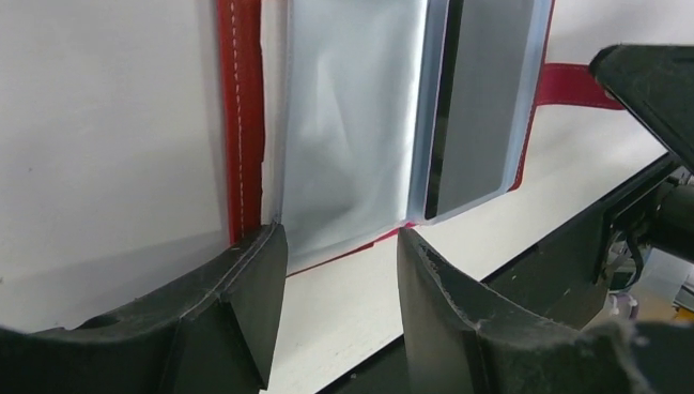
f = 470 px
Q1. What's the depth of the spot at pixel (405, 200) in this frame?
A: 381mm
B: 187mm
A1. B

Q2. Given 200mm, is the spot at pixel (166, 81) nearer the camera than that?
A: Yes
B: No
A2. A

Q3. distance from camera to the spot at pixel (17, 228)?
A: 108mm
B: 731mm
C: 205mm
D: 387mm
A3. A

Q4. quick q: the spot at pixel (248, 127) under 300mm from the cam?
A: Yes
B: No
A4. A

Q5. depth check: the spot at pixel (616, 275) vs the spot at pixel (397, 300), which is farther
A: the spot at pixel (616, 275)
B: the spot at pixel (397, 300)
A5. A

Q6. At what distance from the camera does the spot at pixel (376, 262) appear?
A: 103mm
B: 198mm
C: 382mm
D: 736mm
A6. B

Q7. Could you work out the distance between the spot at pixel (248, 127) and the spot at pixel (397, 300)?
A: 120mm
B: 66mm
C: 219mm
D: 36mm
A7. A

